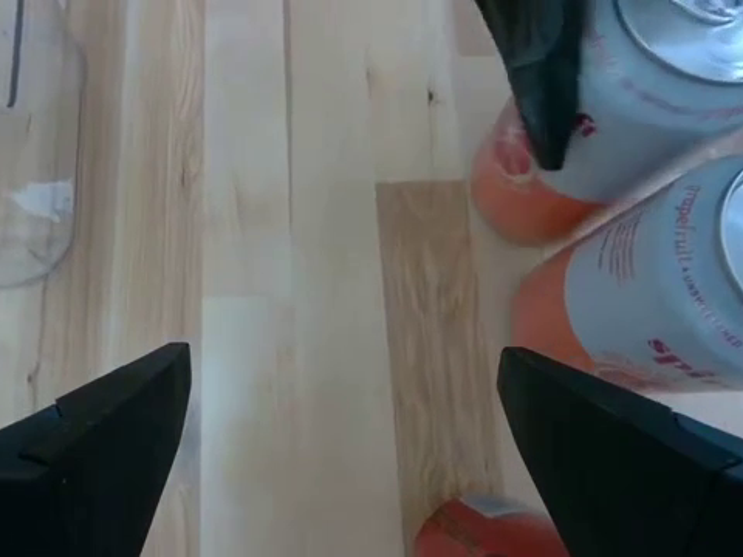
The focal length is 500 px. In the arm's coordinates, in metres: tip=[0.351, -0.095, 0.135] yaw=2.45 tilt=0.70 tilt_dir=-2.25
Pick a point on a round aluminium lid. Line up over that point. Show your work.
Round aluminium lid: at (719, 39)
Spot straight below the gripper: (328, 423)
Offset right in the image: about 0.108 m
Offset up in the image: about 0.092 m
Image right, in the arm's axes = (cos(yaw), sin(yaw)) = (cos(2.45), sin(2.45)) = (-0.770, 0.638)
Image up, in the arm's axes = (-sin(yaw), cos(yaw)) = (-0.638, -0.770)
Move = offset right * image right + offset up * image up = 0.108 * (-0.770, 0.638) + 0.092 * (-0.638, -0.770) = (-0.142, -0.002) m
Target = tip + move = (0.351, -0.095) + (-0.142, -0.002) = (0.209, -0.097) m
Length of the move = sqrt((-0.142)^2 + (-0.002)^2) = 0.142 m
Lined up before moving (within 0.02 m)? 0.142 >= 0.02, so no
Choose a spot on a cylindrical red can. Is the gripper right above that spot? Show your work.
Cylindrical red can: at (480, 526)
Spot straight below the gripper: (328, 423)
Offset right in the image: about 0.052 m
Offset up in the image: about -0.039 m
Image right, in the arm's axes = (cos(yaw), sin(yaw)) = (cos(2.45), sin(2.45)) = (-0.770, 0.638)
Image up, in the arm's axes = (-sin(yaw), cos(yaw)) = (-0.638, -0.770)
Move = offset right * image right + offset up * image up = 0.052 * (-0.770, 0.638) + (-0.039) * (-0.638, -0.770) = (-0.015, 0.063) m
Target = tip + move = (0.351, -0.095) + (-0.015, 0.063) = (0.336, -0.032) m
Length of the move = sqrt((-0.015)^2 + 0.063^2) = 0.065 m
Lined up (within 0.02 m)? 0.065 >= 0.02, so no
